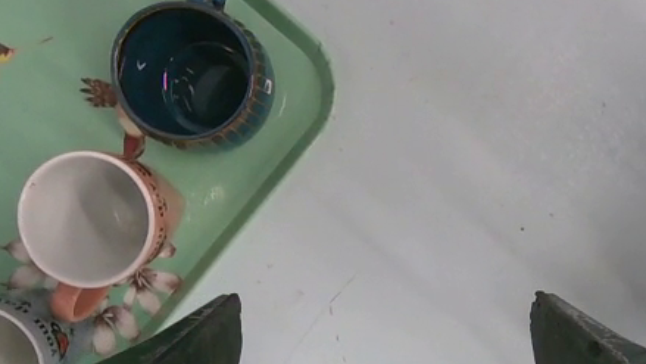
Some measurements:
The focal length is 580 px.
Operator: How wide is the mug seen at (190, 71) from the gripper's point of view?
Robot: 81 mm.
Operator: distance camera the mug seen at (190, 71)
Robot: 360 mm.
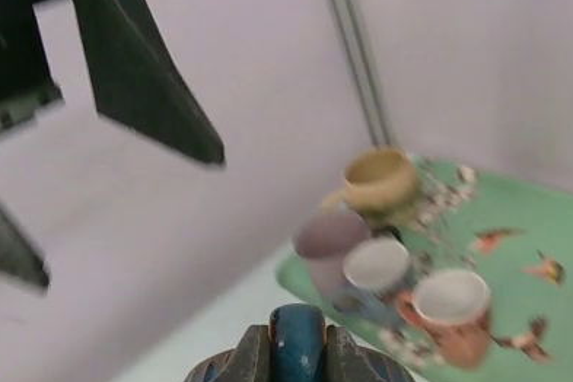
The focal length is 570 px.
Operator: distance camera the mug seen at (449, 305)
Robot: 546 mm.
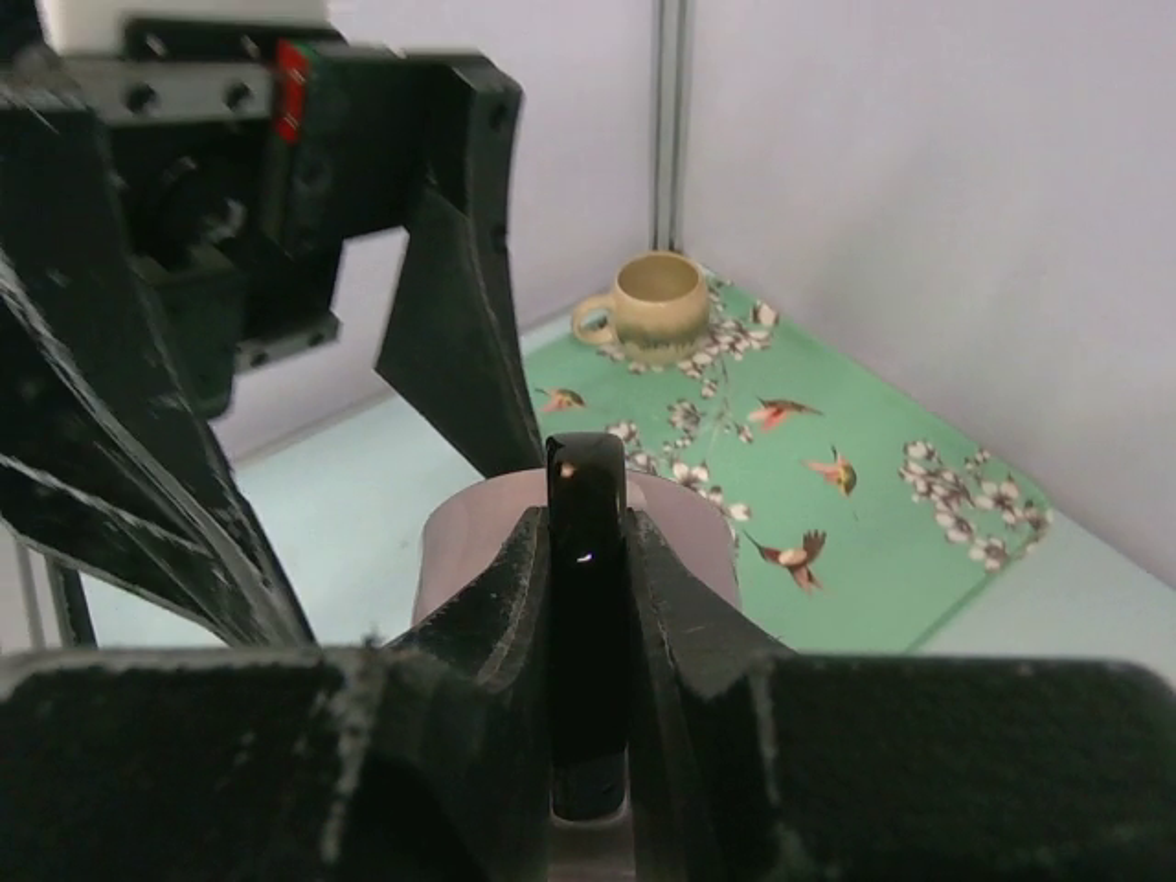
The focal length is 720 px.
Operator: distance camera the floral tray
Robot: 600 mm.
